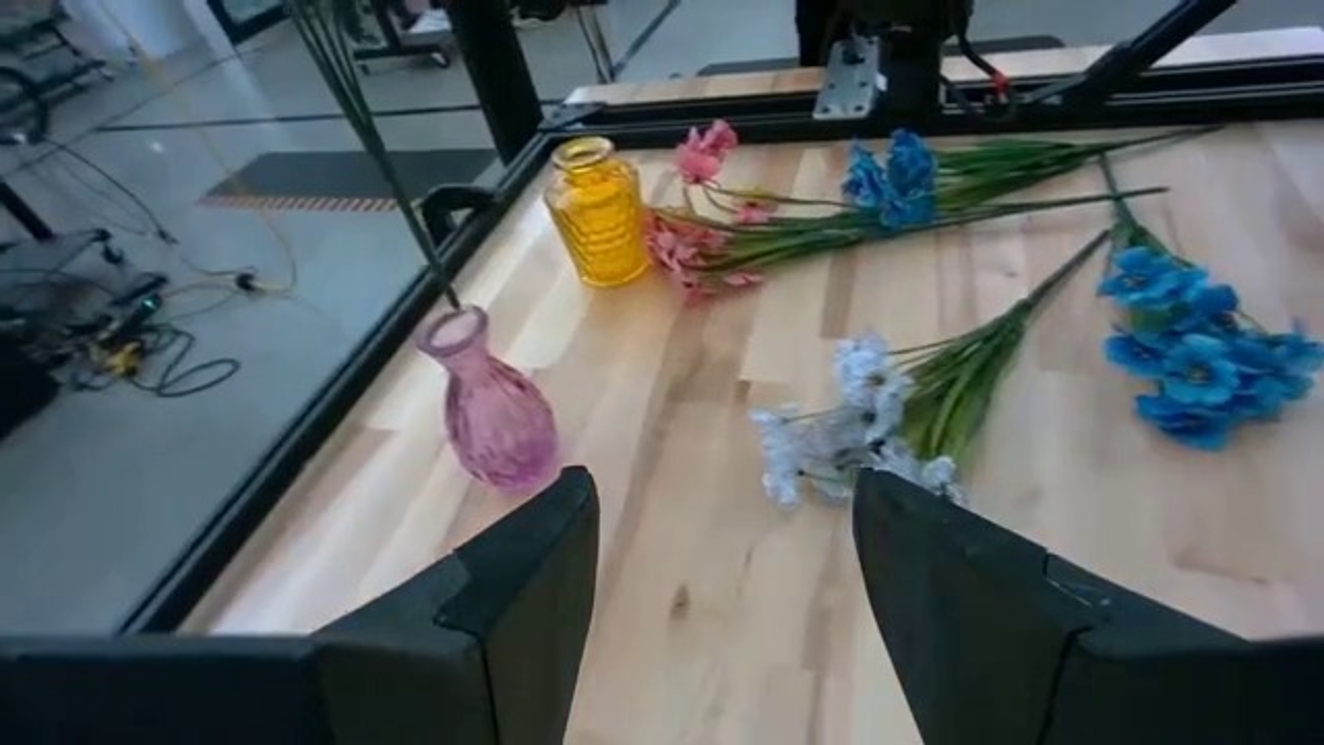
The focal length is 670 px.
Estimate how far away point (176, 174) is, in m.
3.396
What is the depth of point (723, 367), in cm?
43.9
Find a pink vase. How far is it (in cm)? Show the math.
Position in the image: (499, 412)
Endpoints: (446, 415), (534, 386)
Span in the image = √((534 - 446)² + (415 - 386)²) = 93 px
Real span ≈ 5.0 cm
Depth = focal length × real span / span in the image = 670 × 5.0 / 93 = 36.0 cm
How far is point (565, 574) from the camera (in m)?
0.083
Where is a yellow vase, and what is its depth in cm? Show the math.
Position in the image: (594, 203)
Endpoints: (583, 137), (606, 287)
Span in the image = √((606 - 583)² + (287 - 137)²) = 152 px
Real span ≈ 11.2 cm
Depth = focal length × real span / span in the image = 670 × 11.2 / 152 = 49.4 cm
